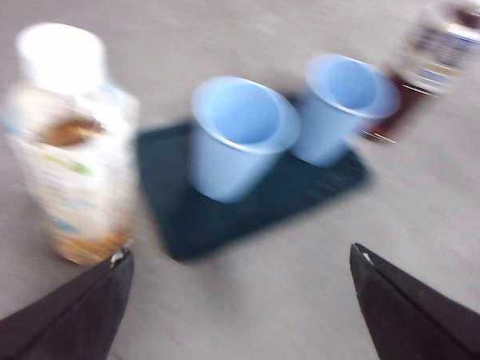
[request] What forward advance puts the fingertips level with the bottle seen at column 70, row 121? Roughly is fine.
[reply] Still 8cm.
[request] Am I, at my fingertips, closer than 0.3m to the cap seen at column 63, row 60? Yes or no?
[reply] Yes
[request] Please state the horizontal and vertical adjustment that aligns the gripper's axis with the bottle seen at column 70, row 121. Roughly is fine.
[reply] You'd move 9cm left and 3cm up.
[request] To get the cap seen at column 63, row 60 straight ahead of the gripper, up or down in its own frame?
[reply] Shift up.
